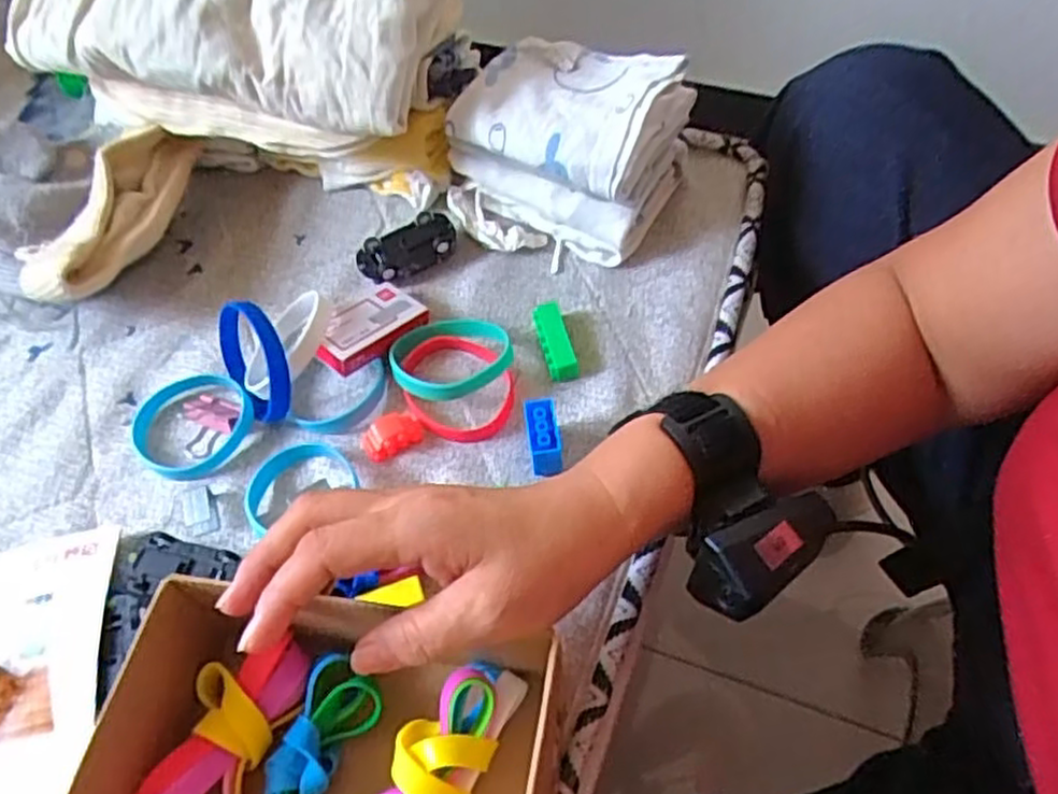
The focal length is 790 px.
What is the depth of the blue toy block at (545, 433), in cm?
43.2
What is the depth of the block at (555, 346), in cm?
47.4
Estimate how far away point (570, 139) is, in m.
0.453
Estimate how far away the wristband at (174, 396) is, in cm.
45.7
